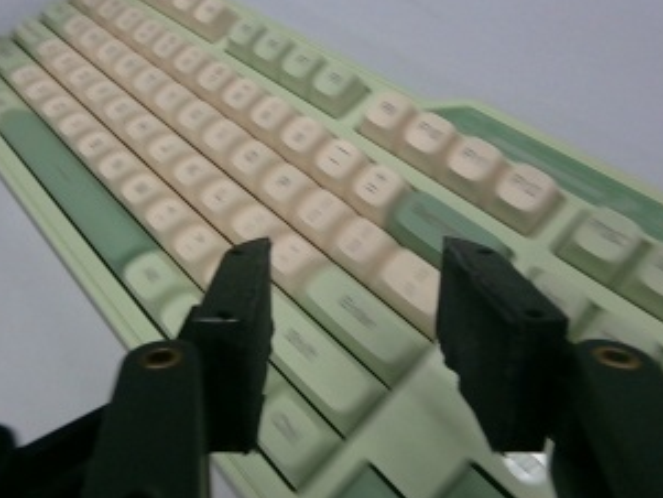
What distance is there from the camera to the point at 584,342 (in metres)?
0.071

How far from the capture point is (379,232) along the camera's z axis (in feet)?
0.511

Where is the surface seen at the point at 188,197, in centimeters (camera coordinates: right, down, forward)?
(-5.5, -2.0, 18.1)

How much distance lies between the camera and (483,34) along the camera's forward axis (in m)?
0.253

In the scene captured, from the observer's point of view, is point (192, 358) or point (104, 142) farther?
point (104, 142)

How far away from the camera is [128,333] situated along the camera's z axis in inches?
6.21

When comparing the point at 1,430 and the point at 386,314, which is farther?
the point at 386,314

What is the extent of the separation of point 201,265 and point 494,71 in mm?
172

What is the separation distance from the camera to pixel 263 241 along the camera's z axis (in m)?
0.103

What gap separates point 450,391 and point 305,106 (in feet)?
0.406

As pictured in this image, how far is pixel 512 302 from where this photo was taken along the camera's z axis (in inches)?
2.94

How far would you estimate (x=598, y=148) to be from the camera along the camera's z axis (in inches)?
7.99

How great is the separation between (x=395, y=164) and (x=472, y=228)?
0.040m

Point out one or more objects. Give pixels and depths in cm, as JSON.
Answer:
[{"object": "keyboard", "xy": [212, 102], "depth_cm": 20.6}]

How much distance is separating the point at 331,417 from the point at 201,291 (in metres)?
0.060

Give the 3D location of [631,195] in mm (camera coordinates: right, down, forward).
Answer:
(95, -17, 155)

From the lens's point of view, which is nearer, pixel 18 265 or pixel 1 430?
pixel 1 430

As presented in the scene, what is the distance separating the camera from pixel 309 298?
0.149 meters
